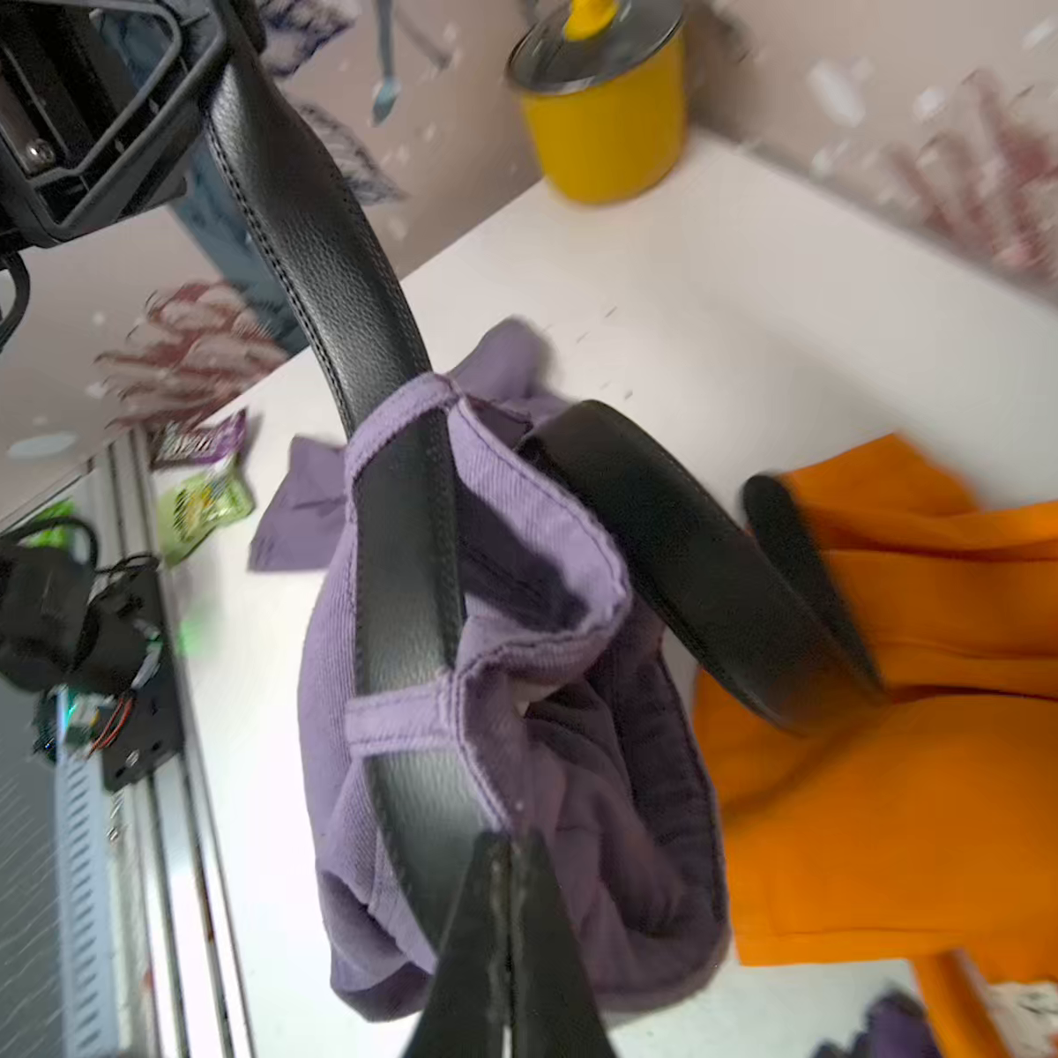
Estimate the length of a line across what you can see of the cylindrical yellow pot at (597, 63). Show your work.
Physical span ≈ 15.8 cm
Edge pixels: (522, 104), (684, 98)
Apparent span = √((684 - 522)² + (104 - 98)²) = 162 px
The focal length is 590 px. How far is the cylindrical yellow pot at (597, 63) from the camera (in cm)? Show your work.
Depth = focal length × physical span / apparent span = 590 × 15.8 / 162 = 57.5 cm
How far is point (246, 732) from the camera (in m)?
0.476
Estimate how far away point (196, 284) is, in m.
0.660
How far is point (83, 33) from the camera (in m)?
0.170
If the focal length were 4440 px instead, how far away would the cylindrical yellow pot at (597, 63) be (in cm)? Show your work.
Depth = focal length × physical span / apparent span = 4440 × 15.8 / 162 = 433.0 cm
